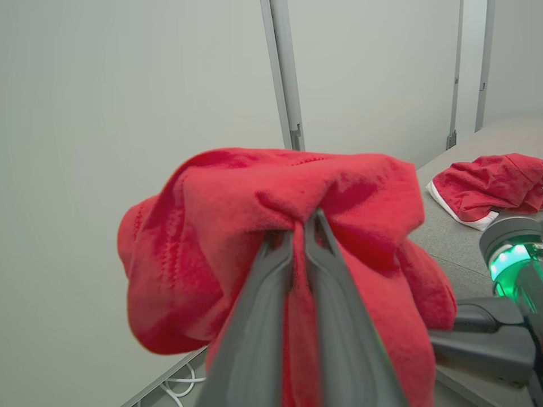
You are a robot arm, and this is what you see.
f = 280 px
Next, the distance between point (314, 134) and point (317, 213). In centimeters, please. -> 71.3cm
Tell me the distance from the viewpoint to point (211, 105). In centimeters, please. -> 57.1cm
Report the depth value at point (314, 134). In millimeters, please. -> 774mm
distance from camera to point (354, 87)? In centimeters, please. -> 82.6cm
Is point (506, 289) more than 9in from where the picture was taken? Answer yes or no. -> no
